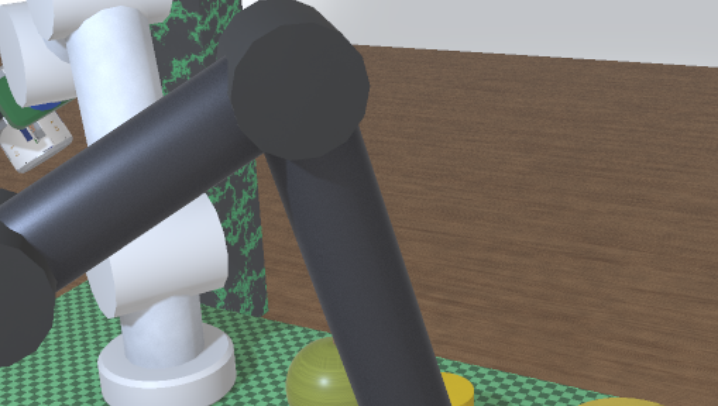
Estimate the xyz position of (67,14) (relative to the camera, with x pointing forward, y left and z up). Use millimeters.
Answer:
(795, 218, 141)

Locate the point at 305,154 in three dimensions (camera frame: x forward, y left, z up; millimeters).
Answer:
(425, 21, 19)

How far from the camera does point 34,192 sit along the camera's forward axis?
0.42 metres

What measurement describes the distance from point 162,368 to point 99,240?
1.552ft

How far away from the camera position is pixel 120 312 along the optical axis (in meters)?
0.83

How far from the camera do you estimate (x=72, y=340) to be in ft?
3.28

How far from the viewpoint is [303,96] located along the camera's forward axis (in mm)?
417

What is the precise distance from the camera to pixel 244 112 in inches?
16.27

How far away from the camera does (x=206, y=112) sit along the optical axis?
41.8 centimetres

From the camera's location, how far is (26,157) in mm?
1177

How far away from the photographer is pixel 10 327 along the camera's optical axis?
40.5 cm

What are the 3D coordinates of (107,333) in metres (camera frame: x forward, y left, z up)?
(1.010, 0.239, -0.124)

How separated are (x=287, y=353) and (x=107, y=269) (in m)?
0.21

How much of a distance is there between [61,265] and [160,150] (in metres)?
0.06

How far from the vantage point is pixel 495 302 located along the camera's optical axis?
9.480ft
